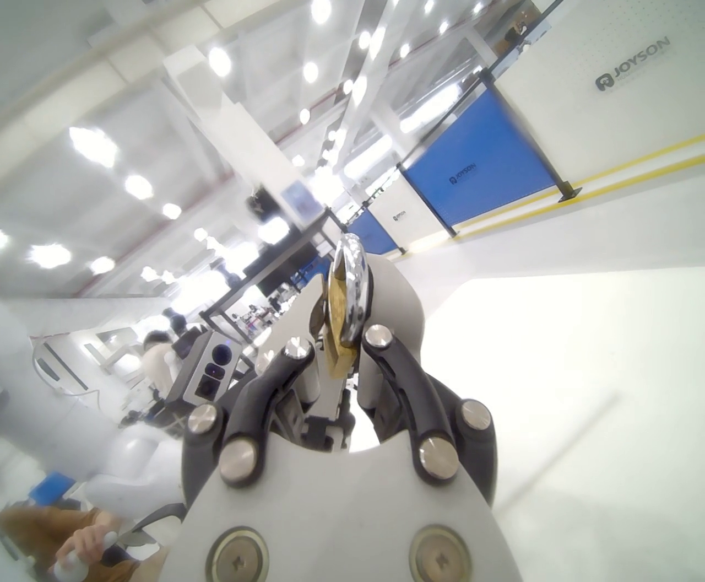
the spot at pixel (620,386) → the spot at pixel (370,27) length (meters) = 6.57
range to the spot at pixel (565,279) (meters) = 0.44
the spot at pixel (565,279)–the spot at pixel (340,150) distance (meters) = 7.14
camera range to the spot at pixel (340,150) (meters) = 6.76
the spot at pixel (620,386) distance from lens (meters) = 0.26
